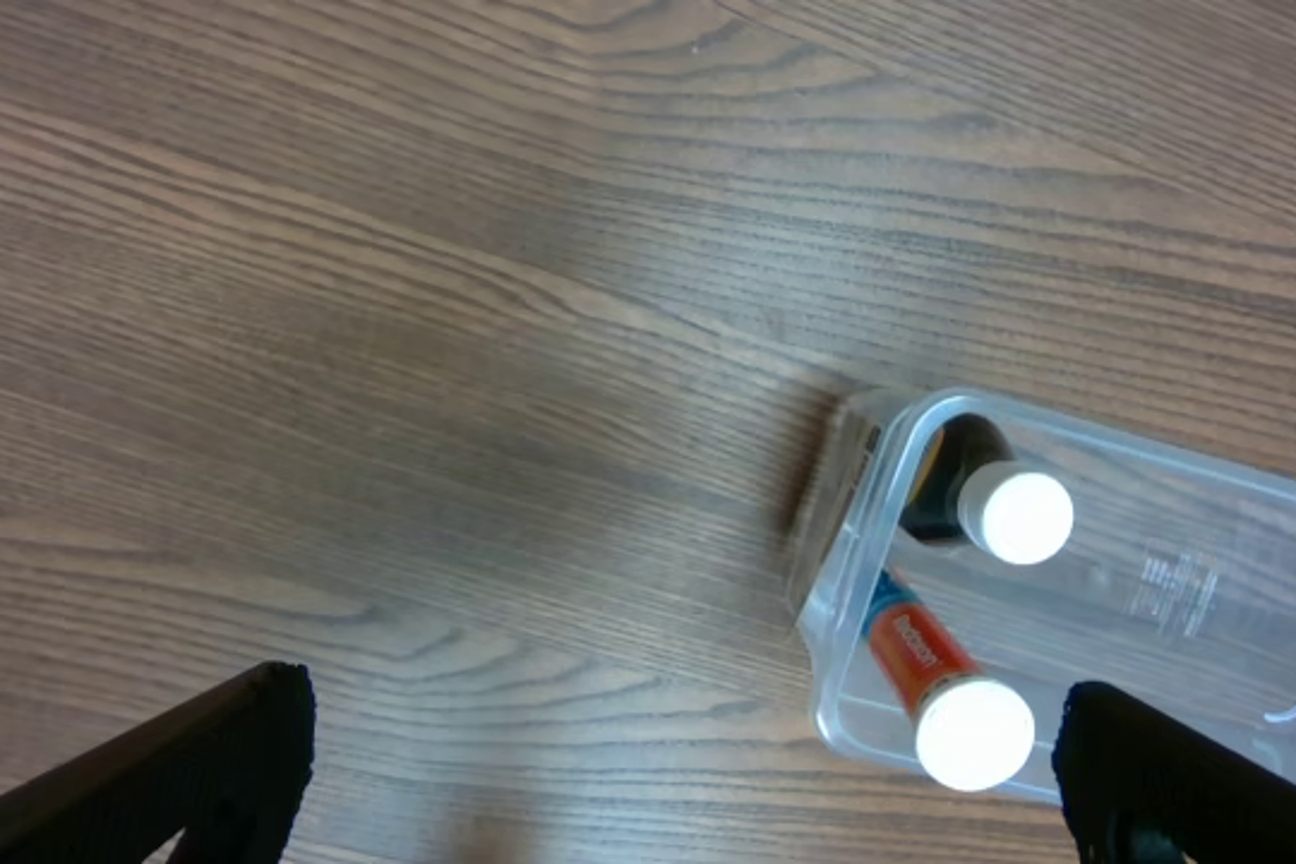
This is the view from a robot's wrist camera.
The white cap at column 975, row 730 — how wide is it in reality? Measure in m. 0.034
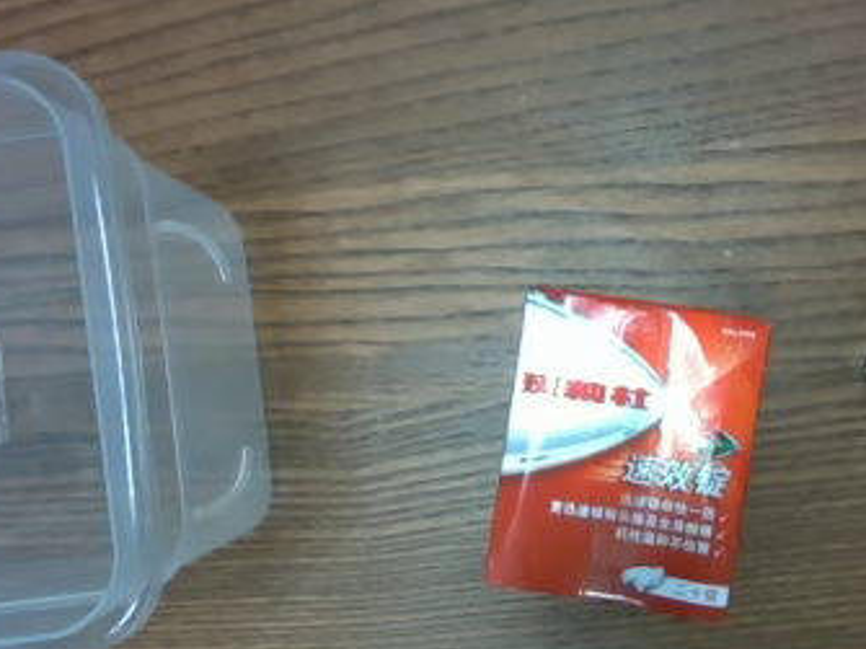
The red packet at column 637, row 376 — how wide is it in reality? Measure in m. 0.068
